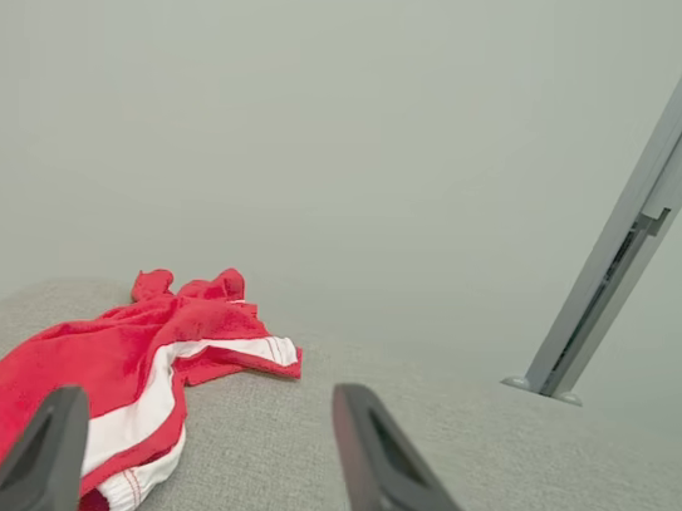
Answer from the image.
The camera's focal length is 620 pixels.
Tell me how far it is between the spot at pixel (201, 435) and the spot at pixel (675, 11). (in cm) No need to be exact. Just the number. -> 69
Work out how far the spot at pixel (668, 182) is from the camera's viewpoint. (in cm) No need to be exact. Just the number. -> 80
For this image, determine the depth of the spot at pixel (132, 494). (in cm) No need to be exact. Just the number. -> 25
What's farther from the viewpoint: the spot at pixel (201, 435) or the spot at pixel (40, 117)? -> spot at pixel (40, 117)
How far into the scene is the spot at pixel (531, 247), counting from the camera, in cm? No need to be exact. Just the number. -> 83
What depth does the camera see the spot at pixel (626, 72) at, in cm? No need to be exact. Just the number. -> 77
Does the spot at pixel (675, 11) fall at a range of less than 100 cm from the camera? Answer yes or no. -> Yes
